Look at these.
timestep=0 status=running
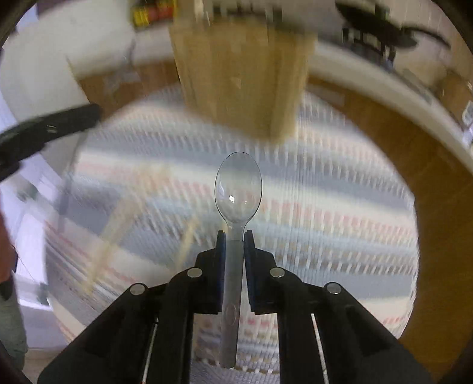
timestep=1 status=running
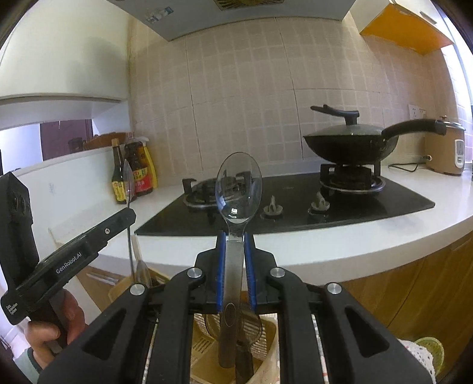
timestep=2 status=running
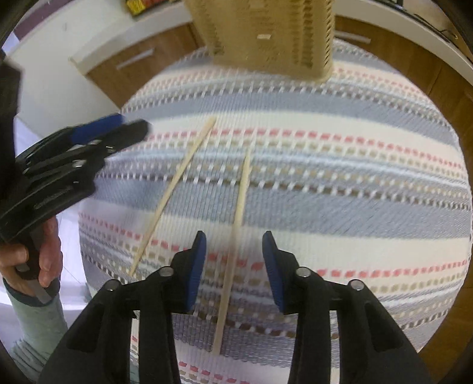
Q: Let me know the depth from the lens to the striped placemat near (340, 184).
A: 5.7 inches
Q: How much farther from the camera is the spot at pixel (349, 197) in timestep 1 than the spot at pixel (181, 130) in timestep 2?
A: 7.1 inches
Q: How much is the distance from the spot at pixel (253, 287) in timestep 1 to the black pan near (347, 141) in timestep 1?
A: 16.5 inches
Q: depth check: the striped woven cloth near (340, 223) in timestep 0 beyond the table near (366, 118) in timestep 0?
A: no
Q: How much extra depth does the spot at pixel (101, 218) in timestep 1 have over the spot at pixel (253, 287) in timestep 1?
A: 17.2 inches
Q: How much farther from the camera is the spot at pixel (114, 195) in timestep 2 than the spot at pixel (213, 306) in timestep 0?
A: 5.4 inches
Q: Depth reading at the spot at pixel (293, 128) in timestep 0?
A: 10.0 inches
